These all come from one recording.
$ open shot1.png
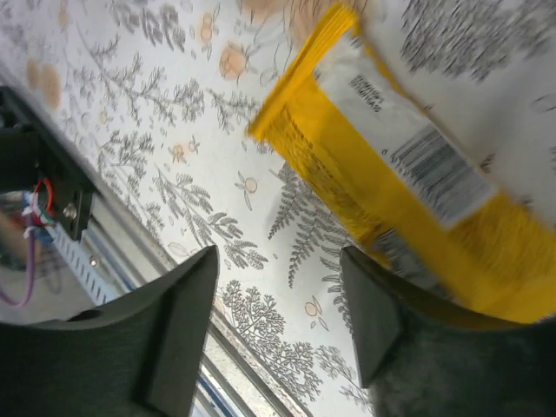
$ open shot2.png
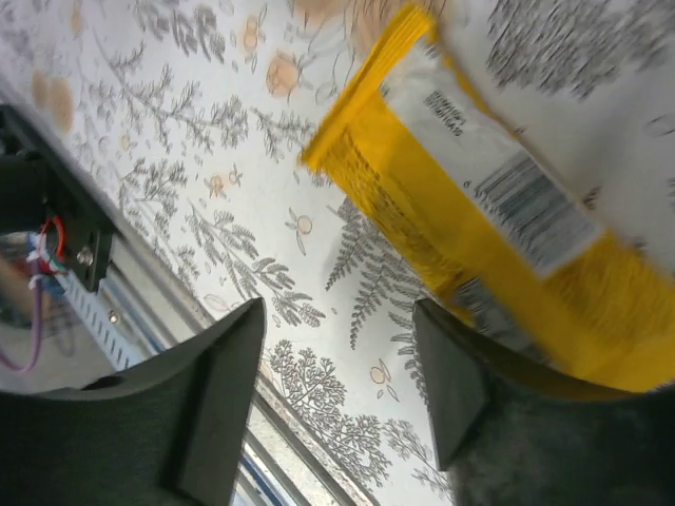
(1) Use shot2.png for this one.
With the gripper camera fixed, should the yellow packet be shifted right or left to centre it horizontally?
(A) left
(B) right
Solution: A
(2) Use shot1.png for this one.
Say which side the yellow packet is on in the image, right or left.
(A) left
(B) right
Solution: B
